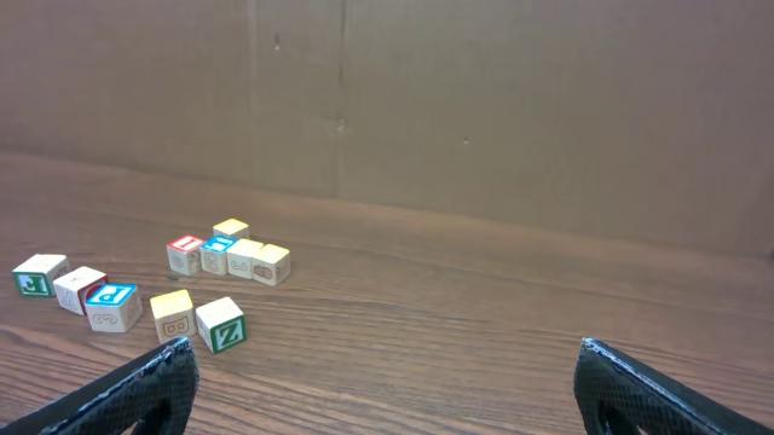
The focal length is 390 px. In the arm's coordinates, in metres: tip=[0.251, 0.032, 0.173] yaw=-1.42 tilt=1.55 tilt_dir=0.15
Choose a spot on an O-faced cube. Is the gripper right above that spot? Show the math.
O-faced cube: at (36, 273)
Where the gripper would land: below the image
Offset right in the image ≈ -0.314 m
Offset up in the image ≈ 0.231 m
Image right, in the arm's axes = (cos(yaw), sin(yaw)) = (cos(-1.42), sin(-1.42)) = (0.150, -0.989)
Image up, in the arm's axes = (-sin(yaw), cos(yaw)) = (0.989, 0.150)
Move = offset right × image right + offset up × image up = -0.314 × (0.150, -0.989) + 0.231 × (0.989, 0.150) = (0.181, 0.345) m
New position = tip + move = (0.251, 0.032) + (0.181, 0.345) = (0.432, 0.377) m
Length of the move = √(0.181² + 0.345²) = 0.390 m
Lined up (within 0.02 m)? 0.390 ≥ 0.02, so no
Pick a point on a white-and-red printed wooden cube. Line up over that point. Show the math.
White-and-red printed wooden cube: at (184, 254)
Where the gripper would land: below the image
Offset right in the image ≈ -0.201 m
Offset up in the image ≈ 0.283 m
Image right, in the arm's axes = (cos(yaw), sin(yaw)) = (cos(-1.42), sin(-1.42)) = (0.150, -0.989)
Image up, in the arm's axes = (-sin(yaw), cos(yaw)) = (0.989, 0.150)
Move = offset right × image right + offset up × image up = -0.201 × (0.150, -0.989) + 0.283 × (0.989, 0.150) = (0.250, 0.241) m
New position = tip + move = (0.251, 0.032) + (0.250, 0.241) = (0.501, 0.273) m
Length of the move = √(0.250² + 0.241²) = 0.347 m
Lined up to begin with (within 0.02 m)? 0.347 ≥ 0.02, so no
